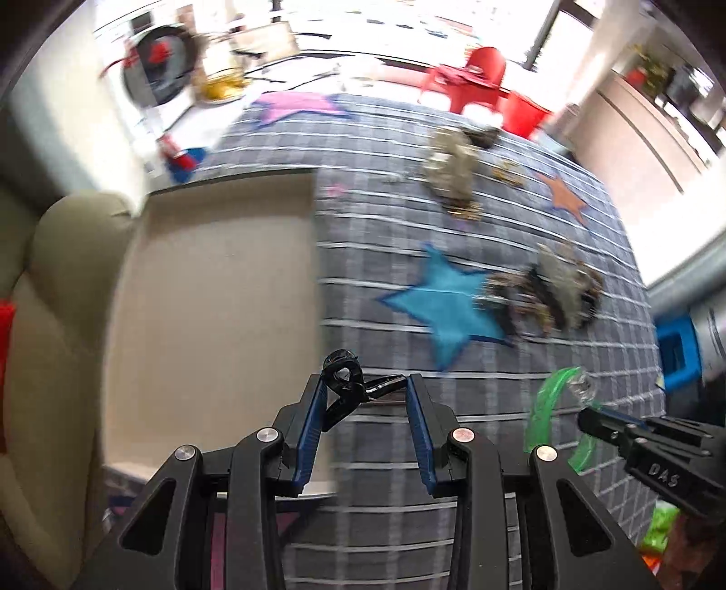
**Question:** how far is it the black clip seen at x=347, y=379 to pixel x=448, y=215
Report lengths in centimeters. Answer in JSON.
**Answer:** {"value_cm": 25.1}

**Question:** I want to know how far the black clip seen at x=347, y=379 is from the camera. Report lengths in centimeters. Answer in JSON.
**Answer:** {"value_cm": 12.1}

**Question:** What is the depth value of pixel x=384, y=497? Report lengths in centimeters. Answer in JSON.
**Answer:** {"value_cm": 19.0}

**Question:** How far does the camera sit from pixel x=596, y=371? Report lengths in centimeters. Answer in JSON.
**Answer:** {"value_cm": 25.4}

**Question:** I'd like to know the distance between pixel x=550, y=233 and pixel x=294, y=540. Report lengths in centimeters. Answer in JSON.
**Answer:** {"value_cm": 46.1}

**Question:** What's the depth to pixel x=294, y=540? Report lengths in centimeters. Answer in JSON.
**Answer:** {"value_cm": 16.6}

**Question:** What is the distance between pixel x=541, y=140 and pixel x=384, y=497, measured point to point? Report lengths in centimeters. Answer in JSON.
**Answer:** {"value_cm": 219.7}

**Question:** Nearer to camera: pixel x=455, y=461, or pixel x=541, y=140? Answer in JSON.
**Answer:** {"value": "pixel x=455, y=461"}

